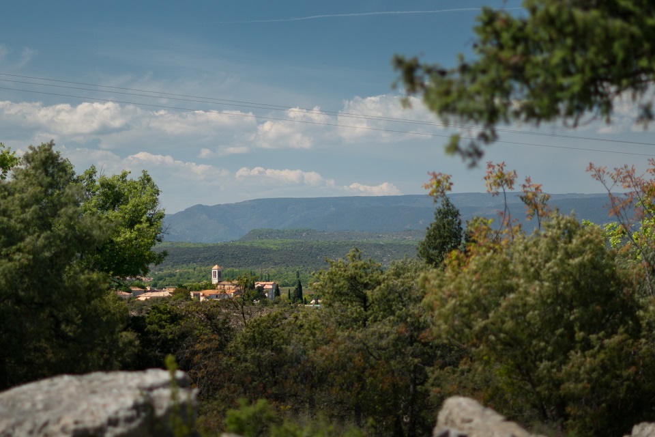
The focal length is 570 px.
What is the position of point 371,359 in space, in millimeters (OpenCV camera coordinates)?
(1932, 6187, 25109)

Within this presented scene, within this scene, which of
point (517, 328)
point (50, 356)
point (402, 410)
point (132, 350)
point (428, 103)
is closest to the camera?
point (428, 103)

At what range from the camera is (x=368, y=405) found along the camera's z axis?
24.5 m

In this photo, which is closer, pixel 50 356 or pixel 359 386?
pixel 50 356

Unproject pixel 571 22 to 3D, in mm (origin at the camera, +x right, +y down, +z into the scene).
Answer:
(2869, -2308, 6727)

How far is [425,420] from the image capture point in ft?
85.8

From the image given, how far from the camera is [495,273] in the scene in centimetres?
1534

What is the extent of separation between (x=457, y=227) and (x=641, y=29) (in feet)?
127

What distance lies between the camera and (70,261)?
1939 cm

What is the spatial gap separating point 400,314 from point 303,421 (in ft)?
31.9

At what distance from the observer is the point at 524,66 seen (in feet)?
23.7

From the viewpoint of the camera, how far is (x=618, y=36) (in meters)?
6.53

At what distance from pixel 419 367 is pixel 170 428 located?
20.9m

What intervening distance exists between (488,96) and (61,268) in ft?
52.0

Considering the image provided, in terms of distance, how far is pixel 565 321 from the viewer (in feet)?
51.4

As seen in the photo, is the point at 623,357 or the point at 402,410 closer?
the point at 623,357

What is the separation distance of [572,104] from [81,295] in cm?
1681

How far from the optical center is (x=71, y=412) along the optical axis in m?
7.62

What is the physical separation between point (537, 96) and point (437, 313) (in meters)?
8.80

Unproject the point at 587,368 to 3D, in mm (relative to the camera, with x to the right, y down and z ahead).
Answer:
(6704, 3857, 14727)

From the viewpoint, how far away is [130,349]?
2234cm

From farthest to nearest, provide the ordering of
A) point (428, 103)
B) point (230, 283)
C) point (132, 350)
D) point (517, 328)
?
1. point (230, 283)
2. point (132, 350)
3. point (517, 328)
4. point (428, 103)
